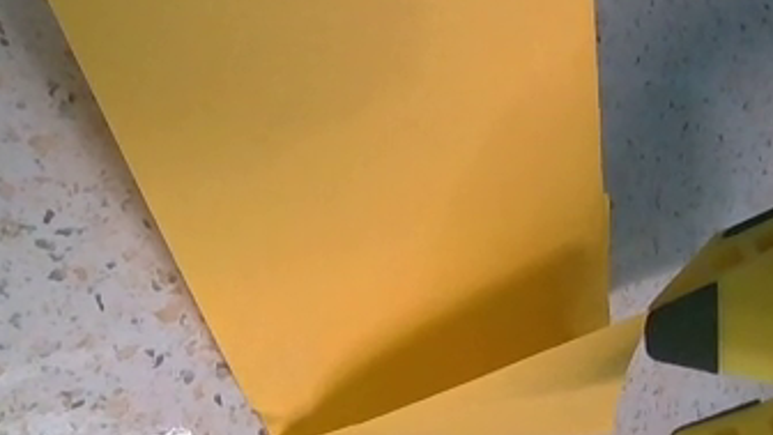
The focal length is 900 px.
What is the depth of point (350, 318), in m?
0.182
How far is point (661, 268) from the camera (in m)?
0.296
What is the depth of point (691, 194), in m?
0.304
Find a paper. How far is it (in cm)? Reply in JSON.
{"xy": [337, 47], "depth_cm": 15.2}
